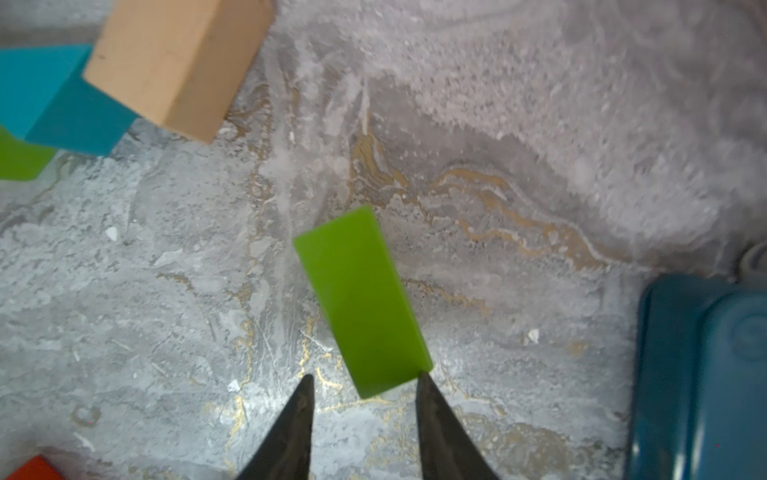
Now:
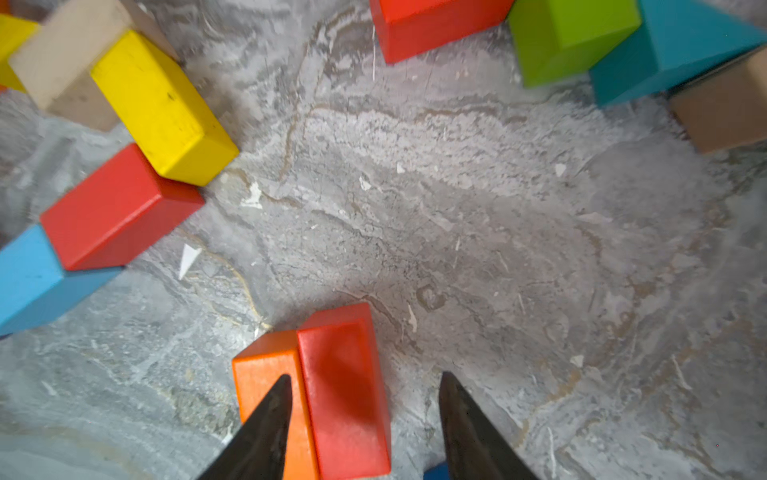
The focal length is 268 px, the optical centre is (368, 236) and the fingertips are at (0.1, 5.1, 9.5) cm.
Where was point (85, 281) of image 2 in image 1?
out of view
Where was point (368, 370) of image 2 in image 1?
out of view
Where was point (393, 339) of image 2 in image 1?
[82, 469]
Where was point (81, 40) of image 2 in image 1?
out of view
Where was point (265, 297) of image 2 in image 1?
out of view
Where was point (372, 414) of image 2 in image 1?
out of view
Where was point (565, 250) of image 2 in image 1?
[163, 301]
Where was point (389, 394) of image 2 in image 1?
out of view
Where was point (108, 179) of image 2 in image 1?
out of view
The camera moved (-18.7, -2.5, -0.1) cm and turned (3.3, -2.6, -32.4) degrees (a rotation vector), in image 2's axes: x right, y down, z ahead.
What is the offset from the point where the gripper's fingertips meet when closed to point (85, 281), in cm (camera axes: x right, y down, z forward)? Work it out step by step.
Same point in image 1: out of view, so can't triangulate
Estimated depth: about 13.7 cm
Right of the camera: about -14.5 cm
Down from the camera: about 2.1 cm
Offset = (right, down, depth) - fingertips = (-14.5, 2.1, 13.7) - (0.1, 5.1, 9.5) = (-14.6, -3.0, 4.2) cm
Is that point where the fingertips would close? no
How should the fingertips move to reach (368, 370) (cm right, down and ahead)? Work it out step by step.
Same point in image 1: out of view, so can't triangulate
Estimated depth: about 10.7 cm
Right of the camera: about 0.0 cm
Down from the camera: about 5.0 cm
Offset = (right, down, depth) - fingertips = (0.0, 5.0, 10.7) - (0.1, 5.1, 9.5) = (-0.1, -0.1, 1.2) cm
Is that point where the fingertips would close? maybe
